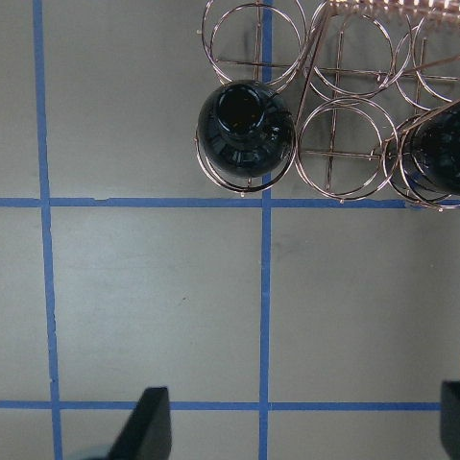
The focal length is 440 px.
- How far ahead of the fingertips is the bottle at column 246, row 126, measured along the gripper's pointing direction?
- 0.08 m ahead.
- Within 0.048 m, is the end effector aimed at the bottle at column 246, row 126?
- no
